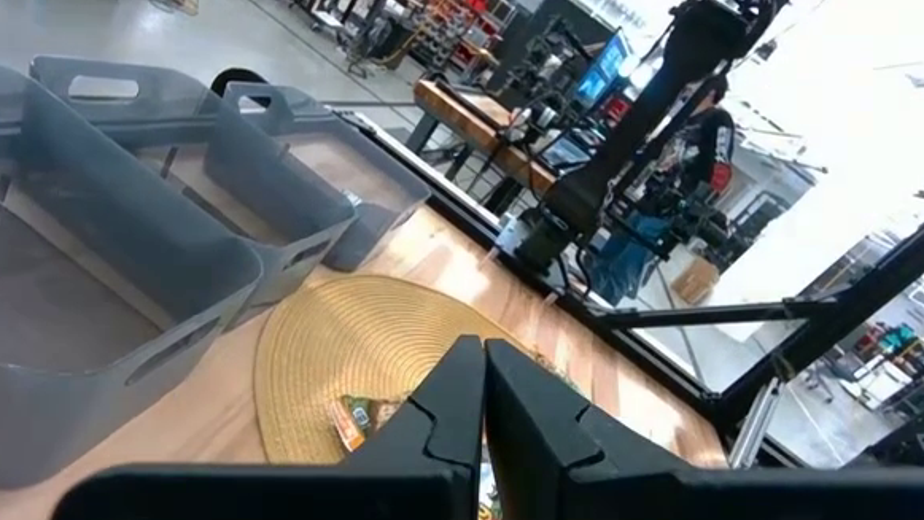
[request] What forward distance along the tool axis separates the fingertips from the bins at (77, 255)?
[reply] 8.0 in.
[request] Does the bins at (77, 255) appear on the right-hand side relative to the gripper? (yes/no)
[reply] No.
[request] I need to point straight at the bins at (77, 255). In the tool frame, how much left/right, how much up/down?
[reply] Left 9.4 in, then down 1.6 in.
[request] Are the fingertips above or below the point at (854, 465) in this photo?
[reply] Above.
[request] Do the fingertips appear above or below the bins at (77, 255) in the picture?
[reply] Below.
